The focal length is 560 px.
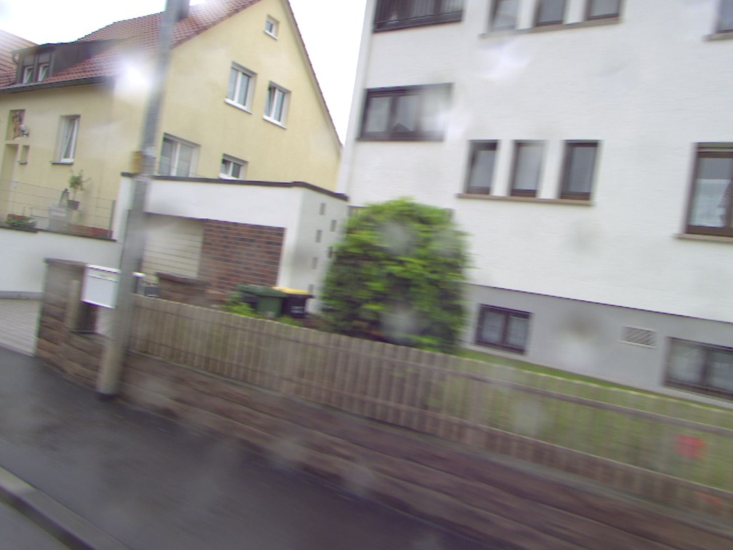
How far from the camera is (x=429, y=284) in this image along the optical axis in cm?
400

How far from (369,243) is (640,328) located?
210 inches

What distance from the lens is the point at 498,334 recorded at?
359 inches

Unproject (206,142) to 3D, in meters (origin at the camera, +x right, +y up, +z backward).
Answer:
(-4.78, 3.86, -17.82)

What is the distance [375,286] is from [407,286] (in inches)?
8.8

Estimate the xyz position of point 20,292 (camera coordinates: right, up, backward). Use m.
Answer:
(-7.09, -0.37, -12.51)

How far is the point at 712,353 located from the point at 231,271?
8.55 m

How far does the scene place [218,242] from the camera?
11807mm

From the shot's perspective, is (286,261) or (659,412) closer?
(659,412)

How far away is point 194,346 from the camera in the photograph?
5.15 metres

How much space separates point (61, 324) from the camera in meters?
6.67

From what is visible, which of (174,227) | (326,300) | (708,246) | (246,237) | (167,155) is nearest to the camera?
(326,300)

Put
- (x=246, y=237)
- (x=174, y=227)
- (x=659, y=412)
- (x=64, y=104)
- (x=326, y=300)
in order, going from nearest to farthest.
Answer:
(x=326, y=300), (x=659, y=412), (x=246, y=237), (x=174, y=227), (x=64, y=104)

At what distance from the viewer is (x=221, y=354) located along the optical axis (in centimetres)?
496

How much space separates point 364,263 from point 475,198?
5731mm

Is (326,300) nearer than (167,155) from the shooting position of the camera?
Yes

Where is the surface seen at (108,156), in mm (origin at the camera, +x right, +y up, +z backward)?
(-6688, 2977, -15629)

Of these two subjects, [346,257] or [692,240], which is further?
[692,240]

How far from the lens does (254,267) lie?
11044 mm

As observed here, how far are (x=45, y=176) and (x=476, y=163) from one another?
44.5 ft

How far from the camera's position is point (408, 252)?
4.11 meters

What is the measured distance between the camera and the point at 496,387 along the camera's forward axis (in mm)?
5189

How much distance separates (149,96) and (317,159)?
16140 mm
